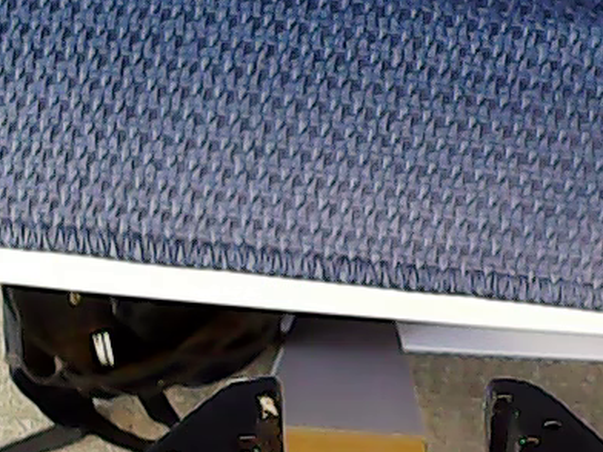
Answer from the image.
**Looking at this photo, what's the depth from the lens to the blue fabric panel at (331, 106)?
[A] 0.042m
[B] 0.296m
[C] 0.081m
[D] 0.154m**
B

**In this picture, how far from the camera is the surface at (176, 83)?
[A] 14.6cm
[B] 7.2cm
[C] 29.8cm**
C

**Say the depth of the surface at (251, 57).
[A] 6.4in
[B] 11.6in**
B

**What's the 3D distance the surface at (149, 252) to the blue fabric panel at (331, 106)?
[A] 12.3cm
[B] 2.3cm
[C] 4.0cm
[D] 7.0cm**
D

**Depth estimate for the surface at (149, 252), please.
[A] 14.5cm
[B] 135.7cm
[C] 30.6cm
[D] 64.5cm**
C

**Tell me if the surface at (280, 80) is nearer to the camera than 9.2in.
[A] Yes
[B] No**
B

